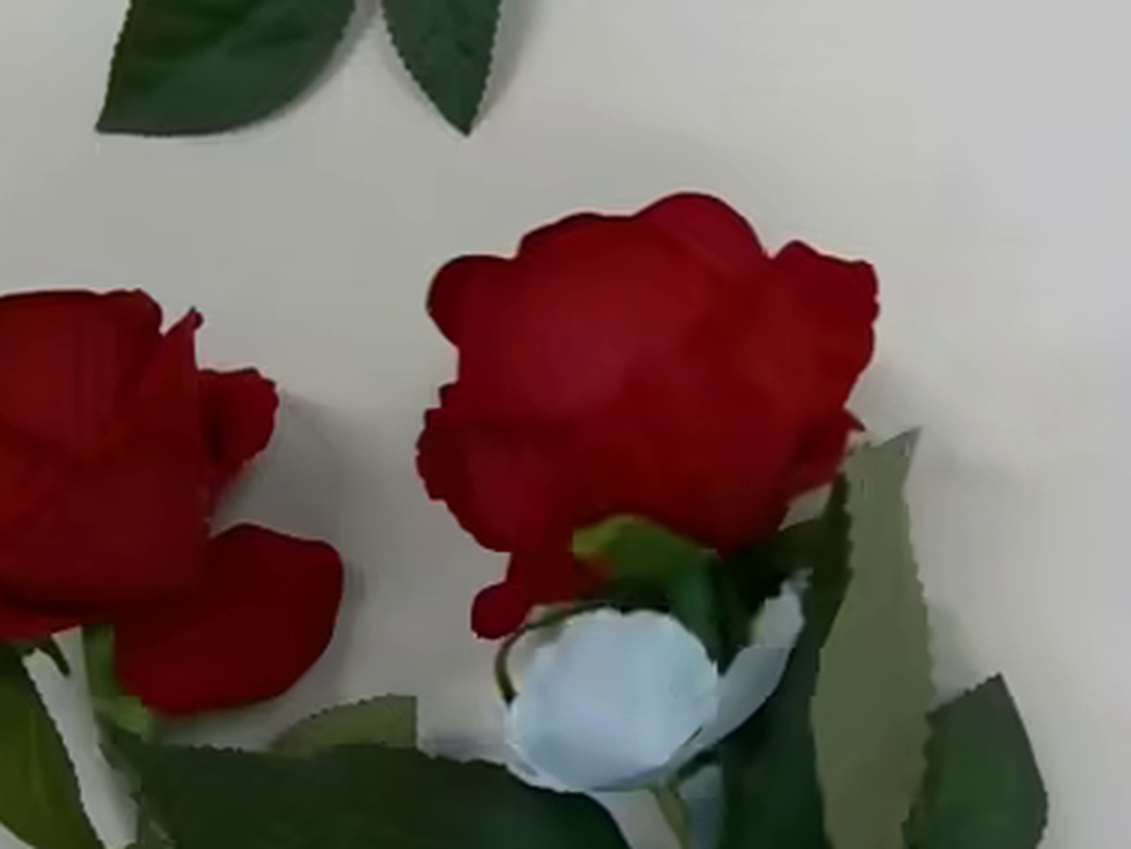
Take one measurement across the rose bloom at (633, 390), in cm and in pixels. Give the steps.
Real size ≈ 8.4 cm
Opposite edges: (420, 468), (874, 303)
Size in pixels = √((874 - 420)² + (468 - 303)²) = 483 px
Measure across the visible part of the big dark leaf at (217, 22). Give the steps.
Real size ≈ 5.5 cm
Opposite edges: (124, 22), (346, 22)
Size in pixels = 346 - 124 = 222 px
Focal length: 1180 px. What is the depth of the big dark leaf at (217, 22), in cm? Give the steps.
Depth = focal length · real size / size in pixels = 1180 · 5.5 / 222 = 29.2 cm
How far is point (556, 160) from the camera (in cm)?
26.6
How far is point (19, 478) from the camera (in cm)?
21.0
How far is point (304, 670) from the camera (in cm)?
25.0
